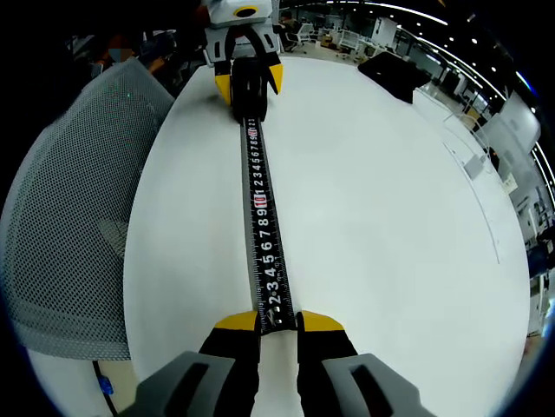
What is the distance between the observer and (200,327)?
11.5 cm

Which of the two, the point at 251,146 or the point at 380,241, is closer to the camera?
the point at 380,241

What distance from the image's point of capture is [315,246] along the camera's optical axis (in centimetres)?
15.2

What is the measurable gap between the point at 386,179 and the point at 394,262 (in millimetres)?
104

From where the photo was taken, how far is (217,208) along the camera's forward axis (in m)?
0.162

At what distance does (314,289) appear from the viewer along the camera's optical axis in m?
0.136

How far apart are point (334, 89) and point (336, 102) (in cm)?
6.5

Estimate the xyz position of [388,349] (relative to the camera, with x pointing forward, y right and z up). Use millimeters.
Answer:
(111, 97, -115)

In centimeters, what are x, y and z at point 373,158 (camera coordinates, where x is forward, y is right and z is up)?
(20.9, 12.3, 8.1)

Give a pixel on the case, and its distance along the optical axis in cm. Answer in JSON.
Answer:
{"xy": [250, 80], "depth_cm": 17.6}

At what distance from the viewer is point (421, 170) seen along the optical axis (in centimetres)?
21.4

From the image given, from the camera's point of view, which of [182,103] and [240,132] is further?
[182,103]

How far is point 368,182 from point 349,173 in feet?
0.081

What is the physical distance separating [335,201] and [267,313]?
118 millimetres

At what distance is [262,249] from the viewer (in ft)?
0.451

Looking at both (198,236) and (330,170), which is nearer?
(198,236)

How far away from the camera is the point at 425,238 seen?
0.163m

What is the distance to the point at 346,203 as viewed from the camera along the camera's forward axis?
0.173 meters
